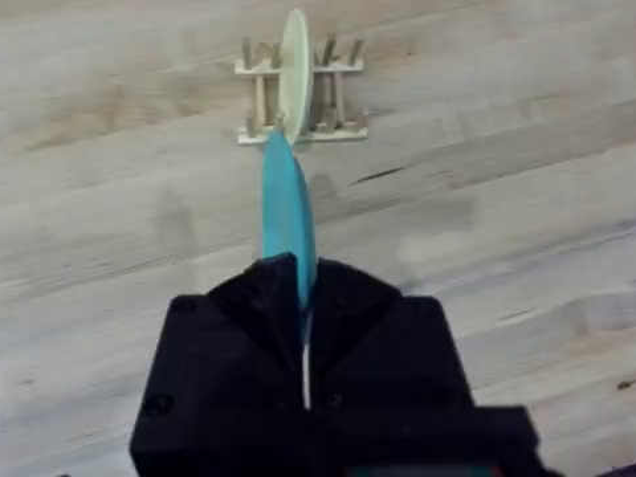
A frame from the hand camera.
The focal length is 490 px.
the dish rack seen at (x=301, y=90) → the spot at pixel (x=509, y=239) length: 11 inches
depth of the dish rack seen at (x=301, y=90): 15 inches
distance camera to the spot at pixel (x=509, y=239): 20 inches
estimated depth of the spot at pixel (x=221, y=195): 19 inches
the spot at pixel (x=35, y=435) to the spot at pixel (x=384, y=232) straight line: 15 inches
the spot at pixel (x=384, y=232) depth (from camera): 19 inches
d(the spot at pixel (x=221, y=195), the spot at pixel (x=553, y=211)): 13 inches
